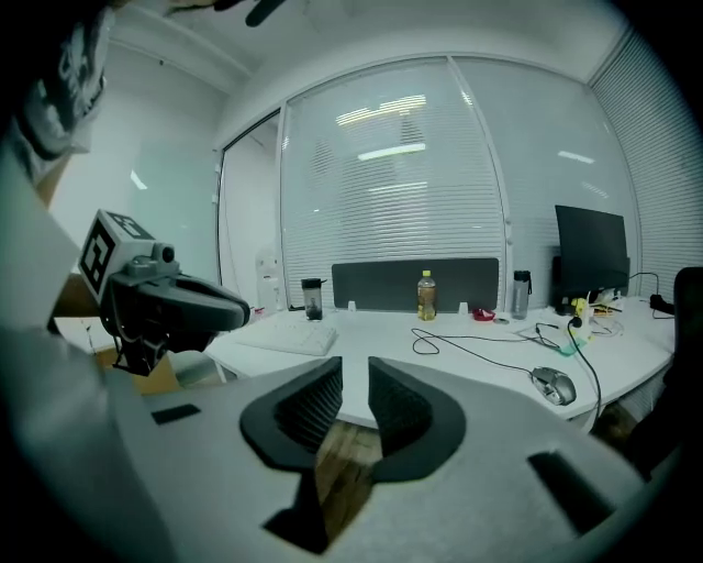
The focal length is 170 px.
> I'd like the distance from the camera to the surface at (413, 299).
around 0.750 meters
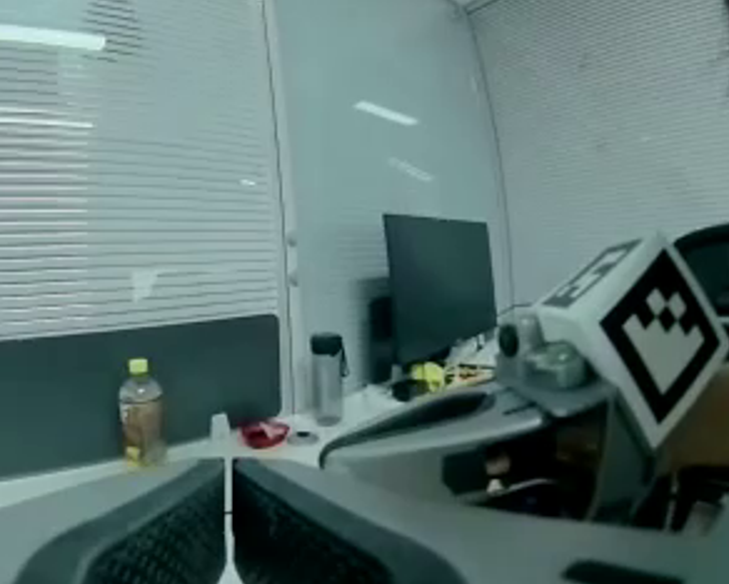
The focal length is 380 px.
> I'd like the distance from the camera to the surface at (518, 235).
around 1.831 meters
